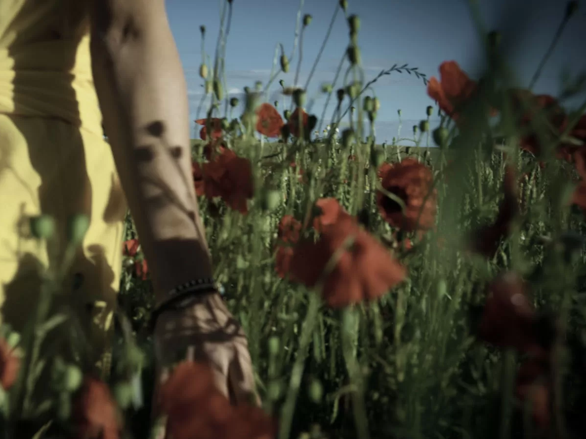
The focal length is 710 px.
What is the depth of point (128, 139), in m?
0.602
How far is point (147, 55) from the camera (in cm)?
60.7
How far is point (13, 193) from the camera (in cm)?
61.6
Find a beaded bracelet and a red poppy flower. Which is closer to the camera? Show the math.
Beaded bracelet: pixel (182, 295), depth ≈ 55.6 cm
Red poppy flower: pixel (350, 266), depth ≈ 45.0 cm
Compare the depths: 45.0 < 55.6
Closer to the camera: red poppy flower
